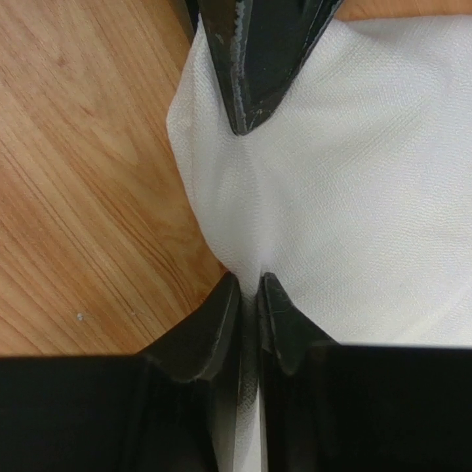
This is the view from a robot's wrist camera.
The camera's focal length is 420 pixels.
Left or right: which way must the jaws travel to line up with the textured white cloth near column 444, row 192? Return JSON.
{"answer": "right"}
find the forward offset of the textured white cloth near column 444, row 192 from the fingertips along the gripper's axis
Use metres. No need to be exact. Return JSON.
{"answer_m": 0.04}
